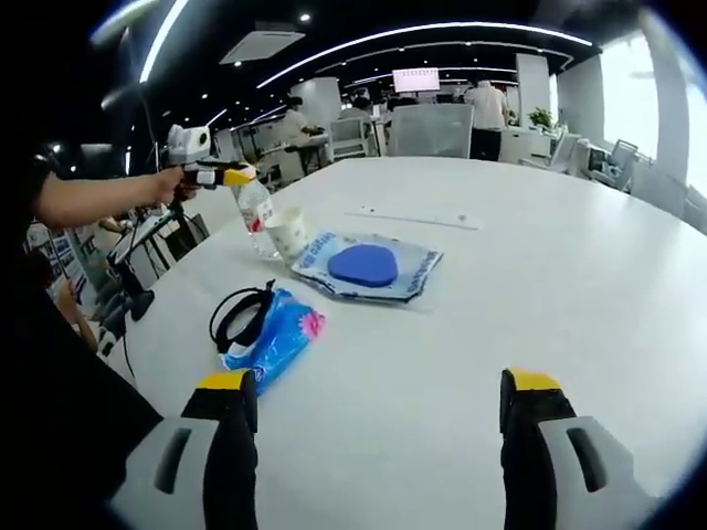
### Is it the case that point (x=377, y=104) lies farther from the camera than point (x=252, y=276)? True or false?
true

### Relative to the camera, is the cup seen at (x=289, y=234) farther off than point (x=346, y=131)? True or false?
false

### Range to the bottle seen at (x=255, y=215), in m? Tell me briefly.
The z-distance from the camera to the bottle seen at (x=255, y=215) is 0.38 metres.

